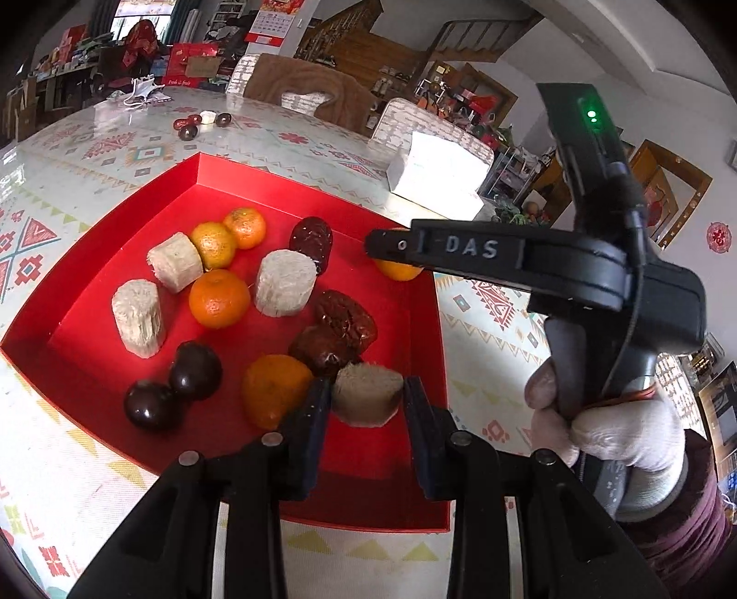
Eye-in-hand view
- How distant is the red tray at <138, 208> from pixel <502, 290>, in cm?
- 39.6 cm
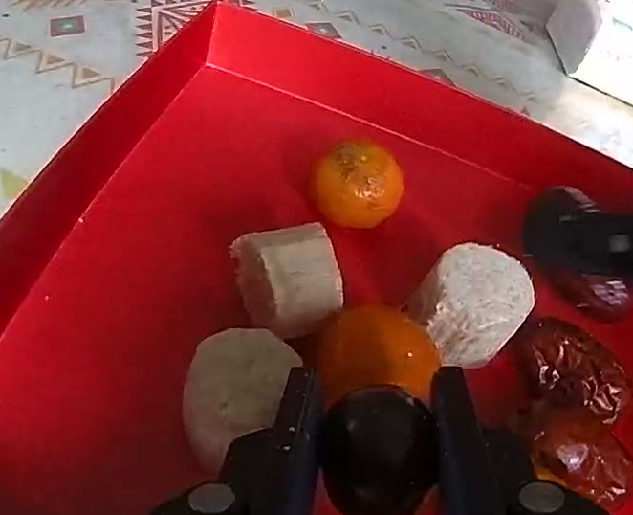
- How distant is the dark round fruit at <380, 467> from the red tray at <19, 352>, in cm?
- 10.7 cm
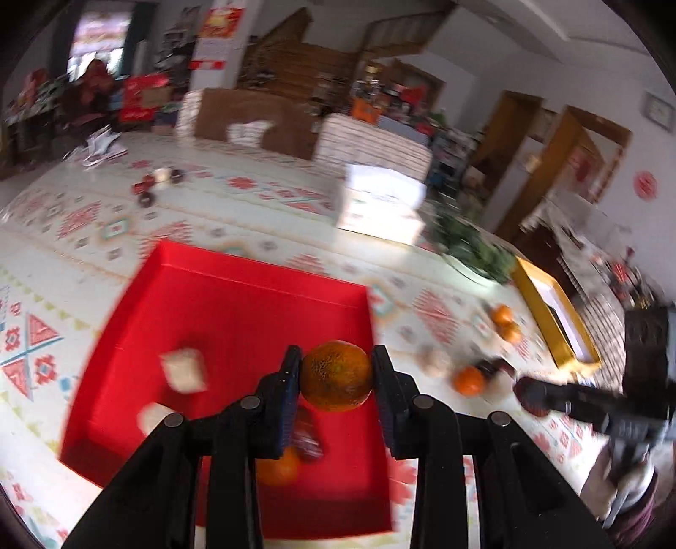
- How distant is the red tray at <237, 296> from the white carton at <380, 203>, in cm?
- 26.0 cm
